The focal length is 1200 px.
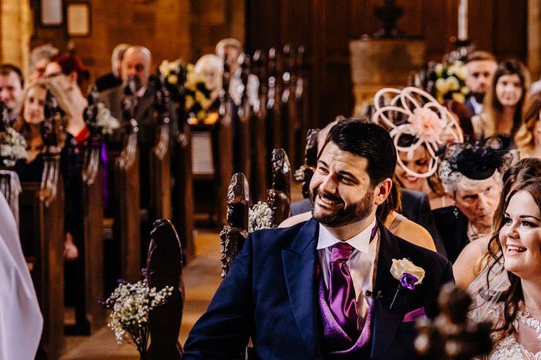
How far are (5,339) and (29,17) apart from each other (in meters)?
14.7

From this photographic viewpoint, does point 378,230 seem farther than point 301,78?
No

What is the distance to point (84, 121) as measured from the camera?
8.43 meters

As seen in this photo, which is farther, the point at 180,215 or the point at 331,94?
the point at 331,94

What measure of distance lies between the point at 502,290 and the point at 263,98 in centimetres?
883

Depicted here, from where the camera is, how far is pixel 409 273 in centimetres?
316

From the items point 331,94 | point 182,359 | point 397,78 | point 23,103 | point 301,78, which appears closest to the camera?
point 182,359

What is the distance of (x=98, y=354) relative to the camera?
6634 mm

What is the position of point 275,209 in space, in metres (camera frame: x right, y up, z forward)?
(0.02, -0.11, 4.45)

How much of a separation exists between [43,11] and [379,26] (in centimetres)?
519

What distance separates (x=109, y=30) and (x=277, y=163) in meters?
13.3

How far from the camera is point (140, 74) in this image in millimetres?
10231

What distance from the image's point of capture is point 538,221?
3.06 metres

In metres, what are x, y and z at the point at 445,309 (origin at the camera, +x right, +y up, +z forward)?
(0.22, -0.16, 1.48)

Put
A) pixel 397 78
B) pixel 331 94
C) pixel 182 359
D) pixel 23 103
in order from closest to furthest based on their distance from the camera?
pixel 182 359 < pixel 23 103 < pixel 397 78 < pixel 331 94

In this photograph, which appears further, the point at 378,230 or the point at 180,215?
the point at 180,215

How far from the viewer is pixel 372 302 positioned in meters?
3.17

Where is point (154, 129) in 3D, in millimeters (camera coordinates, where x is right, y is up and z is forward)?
(-854, 369, 8861)

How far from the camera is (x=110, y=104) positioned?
9.96 m

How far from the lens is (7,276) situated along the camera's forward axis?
2.74 m

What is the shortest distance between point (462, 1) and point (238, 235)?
10.3m

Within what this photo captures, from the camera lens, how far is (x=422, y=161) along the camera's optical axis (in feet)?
18.5

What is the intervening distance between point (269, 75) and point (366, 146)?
1171cm
